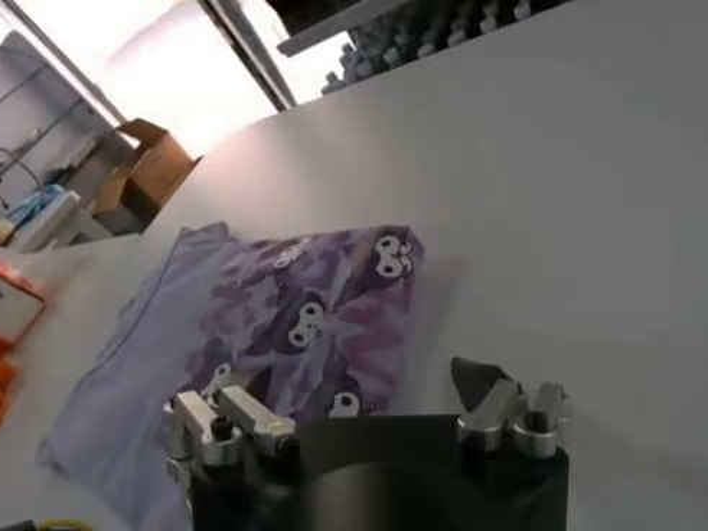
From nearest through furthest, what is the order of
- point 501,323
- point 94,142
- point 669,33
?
point 501,323
point 669,33
point 94,142

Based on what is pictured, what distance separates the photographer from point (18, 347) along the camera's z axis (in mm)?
617

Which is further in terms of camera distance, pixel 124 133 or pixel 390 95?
pixel 124 133

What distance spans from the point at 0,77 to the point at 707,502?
326.7 centimetres

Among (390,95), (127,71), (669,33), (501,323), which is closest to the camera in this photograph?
(501,323)

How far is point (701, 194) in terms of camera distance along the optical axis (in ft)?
0.72

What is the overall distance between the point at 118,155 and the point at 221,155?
101.94 inches

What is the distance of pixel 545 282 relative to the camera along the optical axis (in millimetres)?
236

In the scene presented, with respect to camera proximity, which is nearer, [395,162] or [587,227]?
[587,227]

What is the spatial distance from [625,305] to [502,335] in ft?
0.18

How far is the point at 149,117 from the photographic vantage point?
8.885 ft

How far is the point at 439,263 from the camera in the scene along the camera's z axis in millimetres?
286

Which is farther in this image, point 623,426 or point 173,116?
point 173,116

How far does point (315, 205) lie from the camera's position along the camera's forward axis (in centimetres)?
41.2

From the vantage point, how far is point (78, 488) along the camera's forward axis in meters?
0.35

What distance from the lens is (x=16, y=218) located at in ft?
3.97

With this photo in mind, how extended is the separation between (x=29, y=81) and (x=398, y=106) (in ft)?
9.60

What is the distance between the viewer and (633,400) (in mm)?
181

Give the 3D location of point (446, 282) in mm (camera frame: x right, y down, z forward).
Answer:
(53, 10, 273)

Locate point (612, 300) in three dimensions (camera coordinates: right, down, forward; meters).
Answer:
(0.114, 0.016, 0.211)

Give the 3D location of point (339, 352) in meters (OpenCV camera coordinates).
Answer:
(-0.007, 0.045, 0.244)

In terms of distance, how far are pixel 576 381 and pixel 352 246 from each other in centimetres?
13.8

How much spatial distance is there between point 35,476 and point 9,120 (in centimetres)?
283.7
